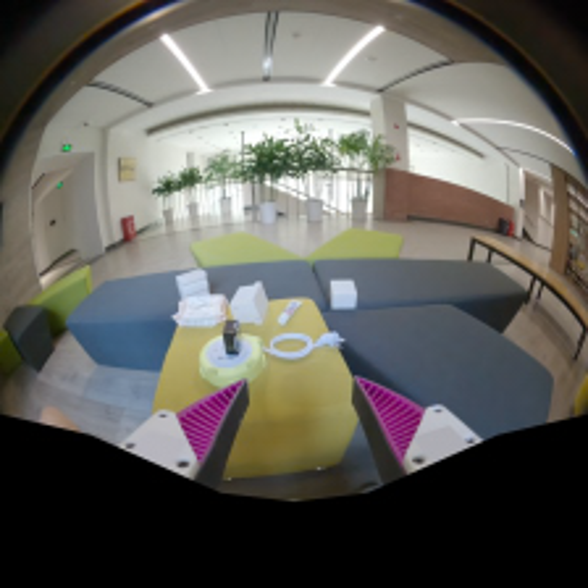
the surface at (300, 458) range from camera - 16.3 inches
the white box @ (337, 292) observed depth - 28.8 inches
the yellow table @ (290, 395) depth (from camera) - 15.7 inches
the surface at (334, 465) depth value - 18.3 inches
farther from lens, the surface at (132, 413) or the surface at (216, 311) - the surface at (132, 413)
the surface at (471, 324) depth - 23.9 inches
